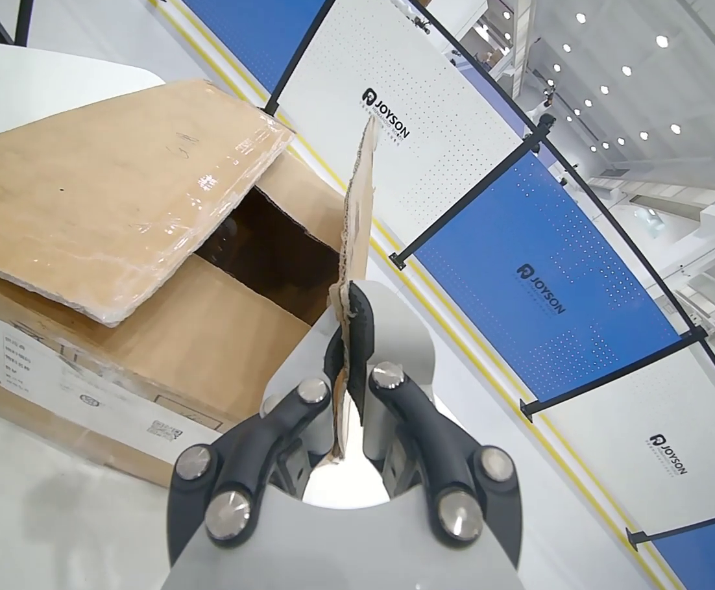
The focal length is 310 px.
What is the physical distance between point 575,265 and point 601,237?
0.689ft

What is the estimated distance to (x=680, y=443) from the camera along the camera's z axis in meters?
1.97

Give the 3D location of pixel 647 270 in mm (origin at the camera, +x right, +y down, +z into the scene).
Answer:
(1704, -131, 1774)

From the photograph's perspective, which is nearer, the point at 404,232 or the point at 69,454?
the point at 69,454

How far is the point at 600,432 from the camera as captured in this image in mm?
2163

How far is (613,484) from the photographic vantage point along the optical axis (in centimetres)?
223.9

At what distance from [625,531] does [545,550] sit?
132.0cm

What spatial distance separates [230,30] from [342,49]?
80.0 cm

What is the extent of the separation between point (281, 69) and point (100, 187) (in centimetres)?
237.5

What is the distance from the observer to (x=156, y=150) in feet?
0.73

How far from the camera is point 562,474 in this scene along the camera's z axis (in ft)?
7.15

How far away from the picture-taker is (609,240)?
1799 millimetres

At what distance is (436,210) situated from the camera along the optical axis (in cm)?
212.8

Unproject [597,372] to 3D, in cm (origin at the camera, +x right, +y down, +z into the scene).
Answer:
(158.9, 52.6, 204.7)

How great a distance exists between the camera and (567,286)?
1.95 meters

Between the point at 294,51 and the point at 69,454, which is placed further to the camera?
the point at 294,51
